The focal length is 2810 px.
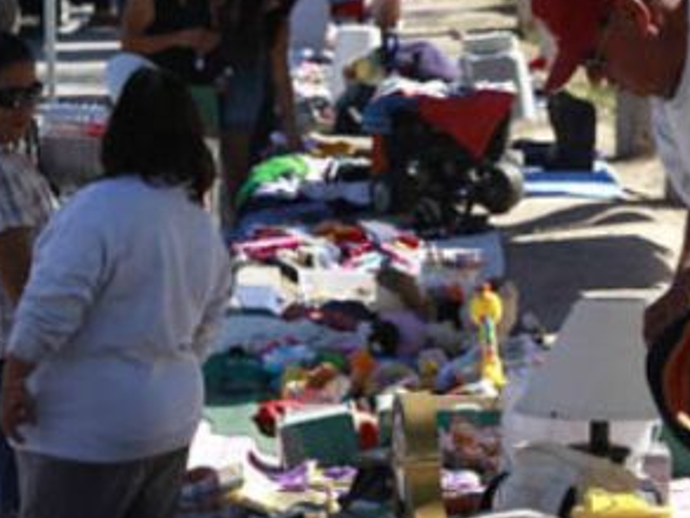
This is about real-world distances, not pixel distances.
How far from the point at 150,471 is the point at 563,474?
1078mm

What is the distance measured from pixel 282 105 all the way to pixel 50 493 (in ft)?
26.9

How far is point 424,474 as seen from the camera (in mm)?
6676

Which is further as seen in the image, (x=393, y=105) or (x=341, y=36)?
(x=341, y=36)

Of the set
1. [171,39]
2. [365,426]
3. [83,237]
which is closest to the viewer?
[83,237]

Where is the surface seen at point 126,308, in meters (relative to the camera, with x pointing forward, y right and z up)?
(6.74, -0.53, -0.12)

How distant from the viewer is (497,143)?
14.1 meters

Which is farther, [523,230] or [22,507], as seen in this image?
[523,230]

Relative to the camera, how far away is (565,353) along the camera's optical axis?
7.46 meters

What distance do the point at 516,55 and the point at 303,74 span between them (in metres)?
3.07

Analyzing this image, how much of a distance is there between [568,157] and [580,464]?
8681 millimetres

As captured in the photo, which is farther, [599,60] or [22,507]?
[22,507]

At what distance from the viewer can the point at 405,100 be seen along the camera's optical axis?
1421 centimetres

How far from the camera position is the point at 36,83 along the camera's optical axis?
7.71 m

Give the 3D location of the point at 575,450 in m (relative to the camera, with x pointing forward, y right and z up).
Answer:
(7.39, 0.60, -0.50)

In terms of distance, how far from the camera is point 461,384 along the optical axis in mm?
9608

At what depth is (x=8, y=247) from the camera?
756 centimetres

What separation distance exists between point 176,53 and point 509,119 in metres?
1.76

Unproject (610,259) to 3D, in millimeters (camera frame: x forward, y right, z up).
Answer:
(14591, 1378, 0)

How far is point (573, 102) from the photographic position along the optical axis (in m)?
15.6

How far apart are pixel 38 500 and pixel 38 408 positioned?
24 cm

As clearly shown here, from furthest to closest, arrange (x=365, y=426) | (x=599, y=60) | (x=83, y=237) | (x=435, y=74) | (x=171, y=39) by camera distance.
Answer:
1. (x=435, y=74)
2. (x=171, y=39)
3. (x=365, y=426)
4. (x=83, y=237)
5. (x=599, y=60)

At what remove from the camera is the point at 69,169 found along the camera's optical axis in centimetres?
1129
